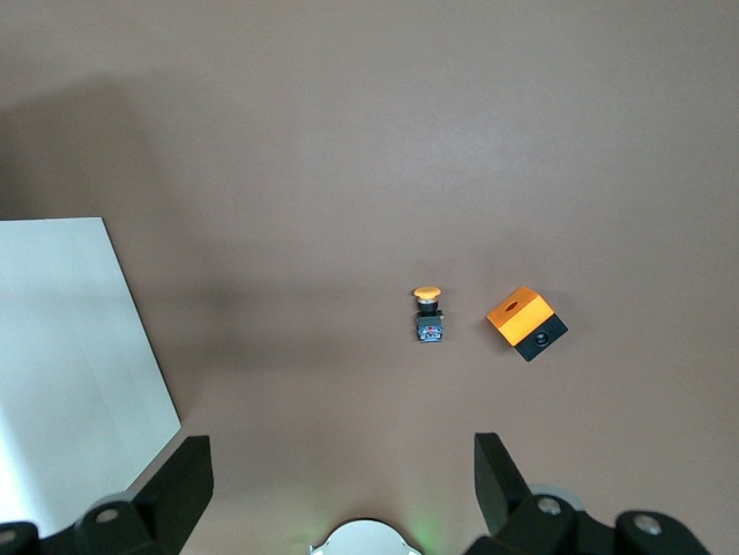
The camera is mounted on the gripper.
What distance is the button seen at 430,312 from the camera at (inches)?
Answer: around 25.8 in
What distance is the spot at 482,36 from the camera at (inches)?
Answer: around 23.7 in
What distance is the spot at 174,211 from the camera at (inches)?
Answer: around 25.9 in
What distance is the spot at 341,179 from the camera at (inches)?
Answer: around 25.3 in
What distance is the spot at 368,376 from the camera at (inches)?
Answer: around 27.3 in
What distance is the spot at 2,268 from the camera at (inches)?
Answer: around 18.4 in
